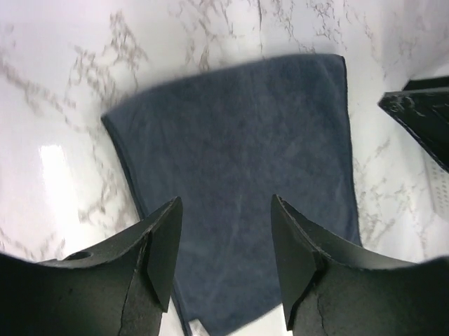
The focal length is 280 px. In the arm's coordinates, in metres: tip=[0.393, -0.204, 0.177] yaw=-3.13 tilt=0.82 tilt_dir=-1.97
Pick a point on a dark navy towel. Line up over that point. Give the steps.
Dark navy towel: pixel (225, 139)
Spot straight below the gripper: (169, 166)
Gap right in the picture ≈ 0.064 m
Gap up in the picture ≈ 0.027 m
Picture right, in the arm's axes = (cos(yaw), sin(yaw)) = (cos(-3.13), sin(-3.13)) = (-1.000, -0.012)
Picture up, in the arm's axes = (-sin(yaw), cos(yaw)) = (0.012, -1.000)
Move = gap right * picture right + gap up * picture up = 0.064 * (-1.000, -0.012) + 0.027 * (0.012, -1.000) = (-0.064, -0.028) m
New position = tip + move = (0.393, -0.204) + (-0.064, -0.028) = (0.329, -0.232) m
Length of the move = sqrt((-0.064)^2 + (-0.028)^2) = 0.070 m
Already lined up (within 0.02 m)? 0.070 >= 0.02, so no
